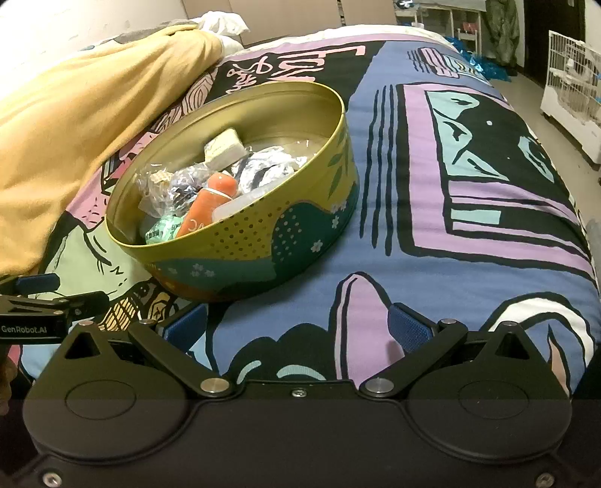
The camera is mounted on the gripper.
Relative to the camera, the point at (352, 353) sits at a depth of 6.7 in.
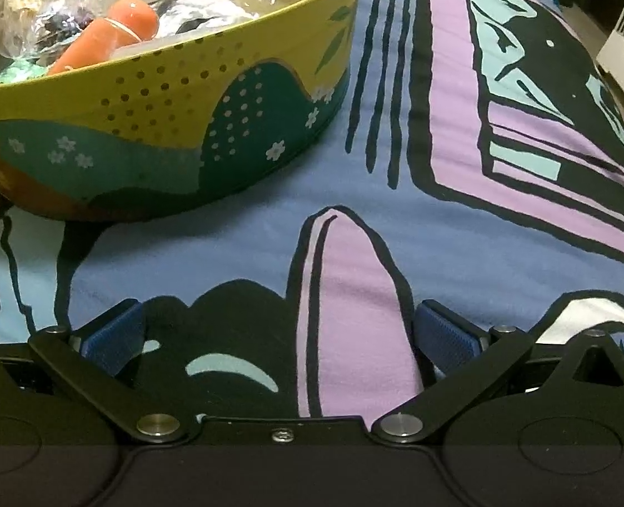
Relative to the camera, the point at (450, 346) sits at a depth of 4.4 in.
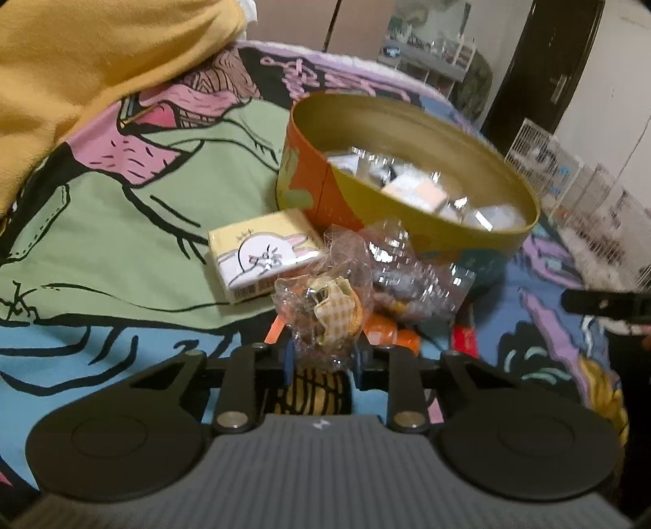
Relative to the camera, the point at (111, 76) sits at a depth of 11.2 in.
